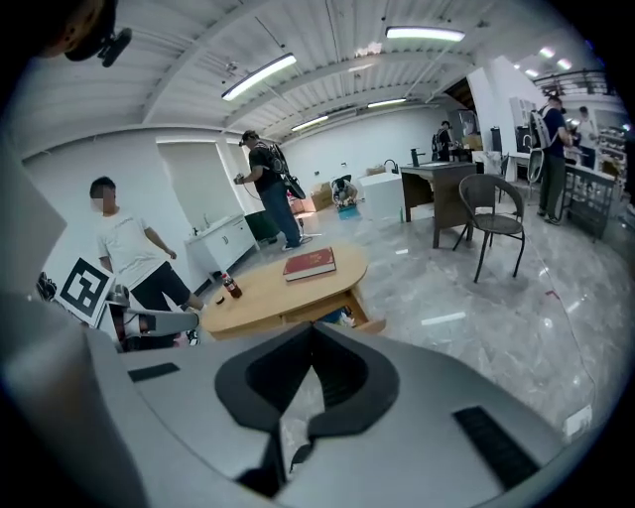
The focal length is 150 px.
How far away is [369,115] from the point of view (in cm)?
365.7

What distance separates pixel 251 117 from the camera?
2877 mm

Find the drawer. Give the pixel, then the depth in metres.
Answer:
(344,319), 0.560 metres

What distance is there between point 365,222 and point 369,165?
10.898 ft

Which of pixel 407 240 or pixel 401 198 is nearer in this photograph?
pixel 407 240

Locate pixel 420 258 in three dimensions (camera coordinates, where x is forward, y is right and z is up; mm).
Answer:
(1241, 964, -81)

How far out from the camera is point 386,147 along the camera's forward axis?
404.5cm

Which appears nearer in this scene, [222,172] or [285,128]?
[222,172]

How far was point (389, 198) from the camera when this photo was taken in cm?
213.6

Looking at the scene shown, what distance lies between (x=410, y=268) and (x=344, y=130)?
498.6 centimetres

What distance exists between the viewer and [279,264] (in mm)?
992

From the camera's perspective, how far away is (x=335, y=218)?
305.3 cm

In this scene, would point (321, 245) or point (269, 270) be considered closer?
point (269, 270)

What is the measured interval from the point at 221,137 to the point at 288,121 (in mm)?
2096

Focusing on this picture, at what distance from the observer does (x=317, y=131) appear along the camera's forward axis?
13.918ft

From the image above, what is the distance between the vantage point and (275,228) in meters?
3.116

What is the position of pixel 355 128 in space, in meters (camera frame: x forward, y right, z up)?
(3.990, 1.252, 3.913)

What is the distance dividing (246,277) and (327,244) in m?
1.335
